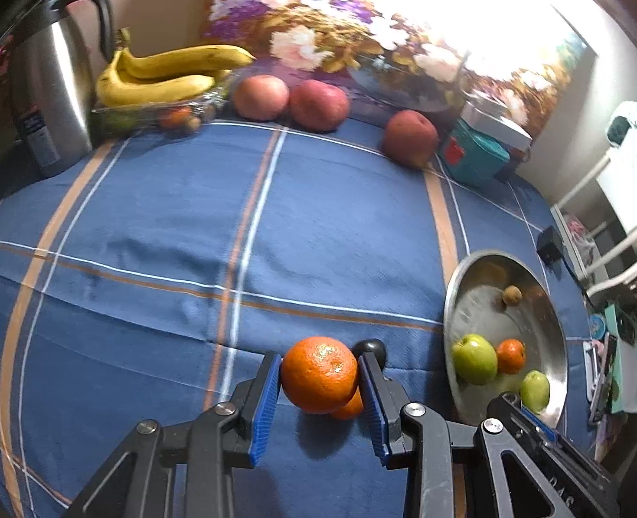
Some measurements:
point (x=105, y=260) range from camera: 0.180m
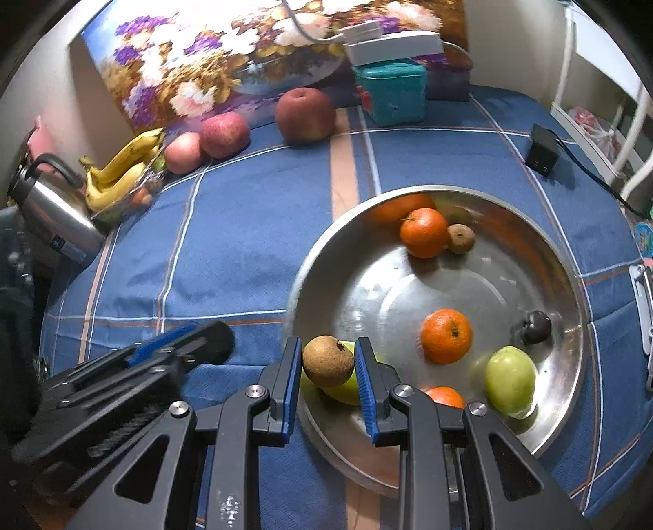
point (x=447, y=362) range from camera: 0.146m
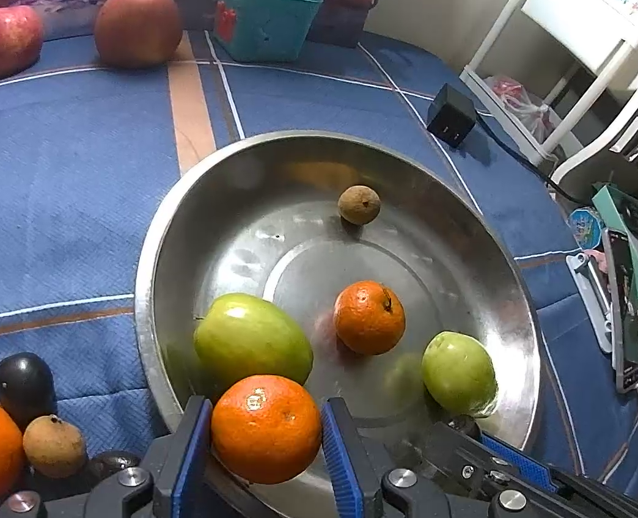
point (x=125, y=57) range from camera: 0.243m
